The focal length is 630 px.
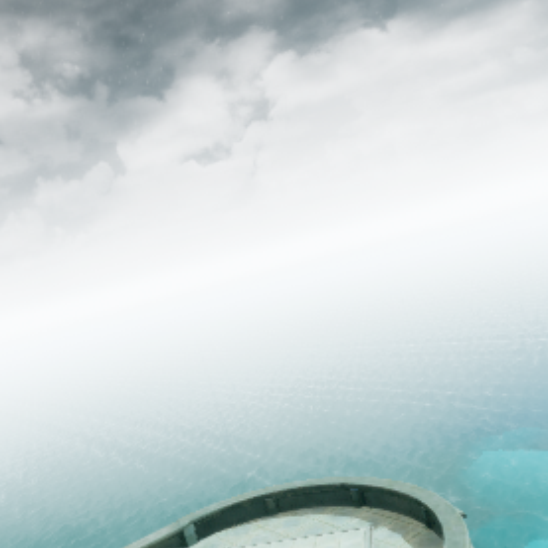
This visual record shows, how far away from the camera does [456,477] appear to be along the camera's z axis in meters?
66.8

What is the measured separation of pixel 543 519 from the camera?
173ft

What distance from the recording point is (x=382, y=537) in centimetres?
2420

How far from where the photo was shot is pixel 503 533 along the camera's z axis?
174 ft

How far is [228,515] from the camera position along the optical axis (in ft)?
92.6

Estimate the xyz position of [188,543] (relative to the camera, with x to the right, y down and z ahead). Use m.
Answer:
(-3.72, 10.60, 27.07)

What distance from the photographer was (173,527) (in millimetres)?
27089

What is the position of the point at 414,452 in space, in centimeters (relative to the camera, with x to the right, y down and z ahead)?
(1582, 2042, 8154)

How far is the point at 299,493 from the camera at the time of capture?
28.2 meters

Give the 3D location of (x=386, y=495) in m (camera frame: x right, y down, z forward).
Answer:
(4.00, 8.20, 26.26)

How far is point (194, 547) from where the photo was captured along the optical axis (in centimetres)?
2697

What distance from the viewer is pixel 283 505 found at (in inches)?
1121
